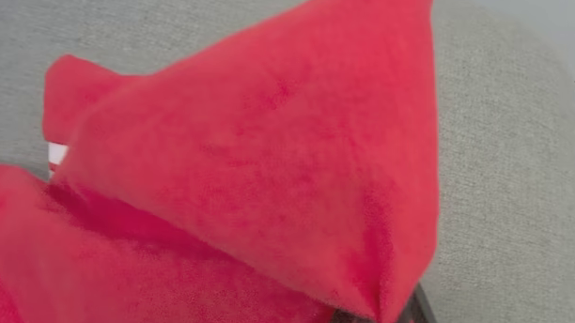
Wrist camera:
Prompt: Ranking the spot at x=7, y=115 and the spot at x=225, y=17 by distance from the camera, which comes out farther?
Response: The spot at x=225, y=17

Prompt: What's the distance to the spot at x=494, y=213 from the camera position? Give it in millimetres.
Response: 275 mm

Prompt: So which is further, the spot at x=560, y=318 or the spot at x=555, y=142?
Response: The spot at x=555, y=142

Prompt: Need depth of the spot at x=524, y=138 from the camera. Give it in millimetres.
Response: 311 mm

Prompt: How far away from the viewer does the spot at x=133, y=12 sit? Give it in millimetres.
Response: 301 mm

Prompt: Now find how far the spot at x=7, y=115 is from the spot at x=494, y=213. Give it in millimetres.
Response: 272 mm

